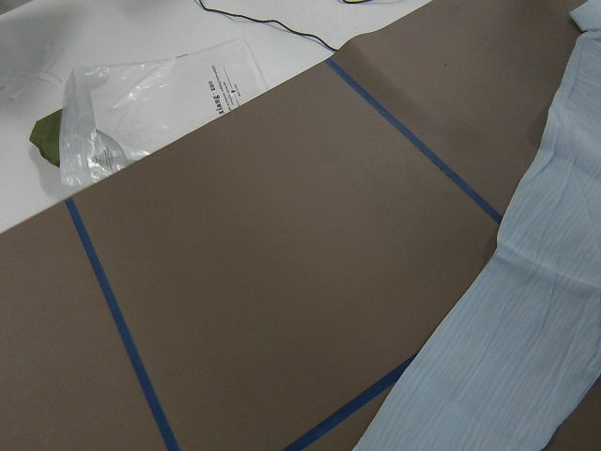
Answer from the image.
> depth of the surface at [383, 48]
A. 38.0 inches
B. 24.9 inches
B.
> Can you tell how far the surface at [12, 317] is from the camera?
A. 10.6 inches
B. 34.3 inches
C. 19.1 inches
C.
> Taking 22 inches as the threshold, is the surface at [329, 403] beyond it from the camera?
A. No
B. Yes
A.
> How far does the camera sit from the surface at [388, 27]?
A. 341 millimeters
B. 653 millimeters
B.
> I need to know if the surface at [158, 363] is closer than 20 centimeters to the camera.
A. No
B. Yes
A.
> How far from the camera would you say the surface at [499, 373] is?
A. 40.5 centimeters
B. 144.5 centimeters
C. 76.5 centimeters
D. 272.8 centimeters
A.
